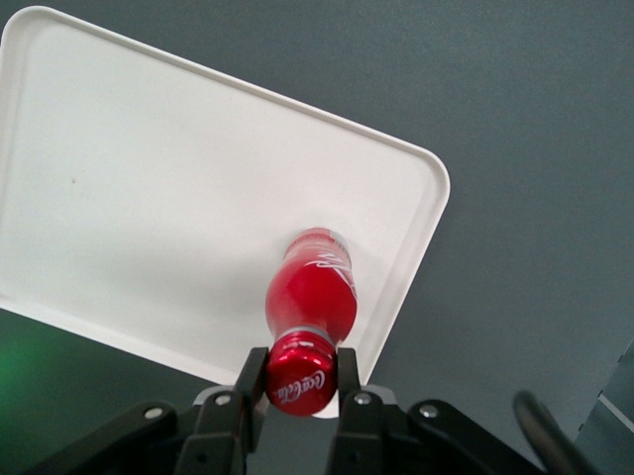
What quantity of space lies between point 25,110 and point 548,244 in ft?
1.489

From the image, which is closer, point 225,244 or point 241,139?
point 241,139

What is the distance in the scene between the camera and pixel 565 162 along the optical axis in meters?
0.309

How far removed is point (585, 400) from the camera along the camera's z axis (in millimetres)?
357

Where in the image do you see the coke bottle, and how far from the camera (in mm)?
(312,302), 194 mm

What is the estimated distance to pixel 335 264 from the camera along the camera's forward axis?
21.9 centimetres

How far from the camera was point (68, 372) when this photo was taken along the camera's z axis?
0.368 metres

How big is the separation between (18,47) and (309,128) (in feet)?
0.784

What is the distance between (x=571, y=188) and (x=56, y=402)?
0.517 m

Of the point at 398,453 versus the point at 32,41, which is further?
the point at 32,41

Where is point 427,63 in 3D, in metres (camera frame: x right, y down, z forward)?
(0.082, -0.136, 0.295)

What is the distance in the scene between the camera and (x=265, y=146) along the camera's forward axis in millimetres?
312

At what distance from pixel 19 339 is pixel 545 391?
0.502 metres

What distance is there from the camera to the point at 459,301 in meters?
0.338

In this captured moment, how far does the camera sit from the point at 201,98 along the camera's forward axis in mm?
306

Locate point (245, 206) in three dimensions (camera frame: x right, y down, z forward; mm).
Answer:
(-65, -27, 324)

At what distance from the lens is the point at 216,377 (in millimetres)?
359

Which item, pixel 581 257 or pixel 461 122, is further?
pixel 581 257
